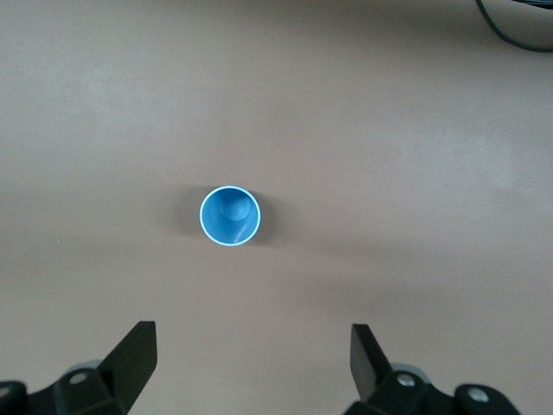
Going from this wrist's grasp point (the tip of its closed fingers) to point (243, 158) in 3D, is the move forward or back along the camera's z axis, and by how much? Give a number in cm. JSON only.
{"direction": "forward", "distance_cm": 36.1}

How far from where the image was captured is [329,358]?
583mm

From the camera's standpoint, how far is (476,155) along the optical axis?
21.49 inches

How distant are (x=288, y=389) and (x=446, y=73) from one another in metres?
0.591

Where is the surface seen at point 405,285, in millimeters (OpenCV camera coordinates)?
(218, 132, 572)

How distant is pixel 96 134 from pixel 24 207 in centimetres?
16.1

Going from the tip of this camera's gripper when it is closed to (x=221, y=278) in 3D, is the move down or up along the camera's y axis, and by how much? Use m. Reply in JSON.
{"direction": "down", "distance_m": 0.056}

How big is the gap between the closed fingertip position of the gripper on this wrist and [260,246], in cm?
38.4

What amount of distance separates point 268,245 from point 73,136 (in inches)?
13.48

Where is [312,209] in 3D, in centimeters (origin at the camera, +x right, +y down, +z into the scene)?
(5.4, 0.1, 54.3)

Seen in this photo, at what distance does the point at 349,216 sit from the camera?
54.8 centimetres

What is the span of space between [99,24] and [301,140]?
341mm

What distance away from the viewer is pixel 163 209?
52.9 centimetres

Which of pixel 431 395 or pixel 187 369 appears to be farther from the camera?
pixel 187 369

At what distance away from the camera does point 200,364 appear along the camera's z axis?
1.873 ft

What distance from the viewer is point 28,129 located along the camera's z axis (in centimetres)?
49.8

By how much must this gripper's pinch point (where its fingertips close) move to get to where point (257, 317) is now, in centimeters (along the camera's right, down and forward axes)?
(-2.4, 12.4, 40.1)

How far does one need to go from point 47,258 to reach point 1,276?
0.256ft

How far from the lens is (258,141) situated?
20.55 inches

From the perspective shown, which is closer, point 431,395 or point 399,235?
point 431,395

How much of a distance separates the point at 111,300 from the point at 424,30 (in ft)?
2.155

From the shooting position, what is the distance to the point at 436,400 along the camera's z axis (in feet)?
0.331

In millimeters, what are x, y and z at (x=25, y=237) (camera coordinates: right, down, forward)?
(-399, 45, 521)

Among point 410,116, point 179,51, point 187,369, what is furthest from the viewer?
point 187,369

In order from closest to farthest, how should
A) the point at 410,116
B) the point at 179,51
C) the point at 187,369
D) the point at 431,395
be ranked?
the point at 431,395, the point at 179,51, the point at 410,116, the point at 187,369

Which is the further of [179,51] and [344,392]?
[344,392]

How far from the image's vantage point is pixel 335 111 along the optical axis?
0.522 m
